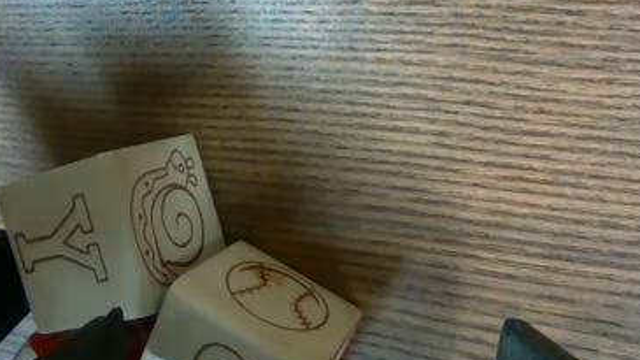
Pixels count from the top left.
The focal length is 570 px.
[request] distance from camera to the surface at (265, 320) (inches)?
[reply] 4.0
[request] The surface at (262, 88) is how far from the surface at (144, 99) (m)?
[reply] 0.030
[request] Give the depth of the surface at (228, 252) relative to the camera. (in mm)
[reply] 117
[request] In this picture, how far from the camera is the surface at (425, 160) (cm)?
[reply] 11.1
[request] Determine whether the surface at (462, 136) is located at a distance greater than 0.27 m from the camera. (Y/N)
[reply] N
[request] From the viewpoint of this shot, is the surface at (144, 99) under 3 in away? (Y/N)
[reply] N
